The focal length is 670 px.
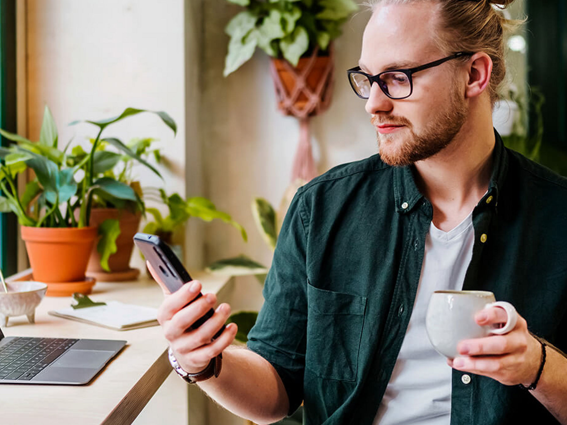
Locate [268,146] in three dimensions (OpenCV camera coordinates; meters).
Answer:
(-0.06, -0.25, 2.54)

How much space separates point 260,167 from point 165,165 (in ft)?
1.43

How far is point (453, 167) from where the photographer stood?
4.31ft

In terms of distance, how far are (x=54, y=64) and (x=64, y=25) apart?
14 cm

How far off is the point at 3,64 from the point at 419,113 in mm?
1469

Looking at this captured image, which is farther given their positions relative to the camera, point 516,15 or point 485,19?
point 516,15

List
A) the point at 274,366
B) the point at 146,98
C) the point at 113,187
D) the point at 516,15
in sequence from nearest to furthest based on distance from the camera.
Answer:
the point at 274,366 < the point at 113,187 < the point at 146,98 < the point at 516,15

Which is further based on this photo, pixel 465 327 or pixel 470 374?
pixel 470 374

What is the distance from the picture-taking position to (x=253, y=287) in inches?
102

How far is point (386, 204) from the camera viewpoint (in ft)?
4.33

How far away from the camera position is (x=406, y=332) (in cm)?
123

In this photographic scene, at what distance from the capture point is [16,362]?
1219mm

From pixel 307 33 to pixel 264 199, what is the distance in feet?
2.02

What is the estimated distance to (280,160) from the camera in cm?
254

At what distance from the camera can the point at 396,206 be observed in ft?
4.26

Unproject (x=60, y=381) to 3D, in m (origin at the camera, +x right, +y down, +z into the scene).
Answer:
(-0.38, 0.29, 1.13)

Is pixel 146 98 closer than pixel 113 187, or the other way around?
pixel 113 187

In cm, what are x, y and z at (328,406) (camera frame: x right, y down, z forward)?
(8, 36, 125)

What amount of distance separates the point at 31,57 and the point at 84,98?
24 cm

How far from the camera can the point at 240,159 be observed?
2.55m

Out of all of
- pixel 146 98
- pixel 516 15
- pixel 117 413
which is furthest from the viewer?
pixel 516 15

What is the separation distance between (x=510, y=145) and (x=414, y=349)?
4.71 feet

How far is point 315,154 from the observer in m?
2.54
